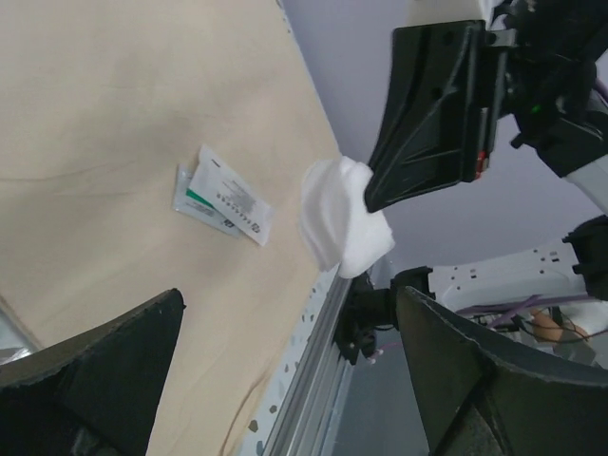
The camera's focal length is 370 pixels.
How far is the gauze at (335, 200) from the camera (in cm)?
22.2
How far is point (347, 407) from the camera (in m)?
0.559
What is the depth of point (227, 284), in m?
0.382
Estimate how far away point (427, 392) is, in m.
0.113
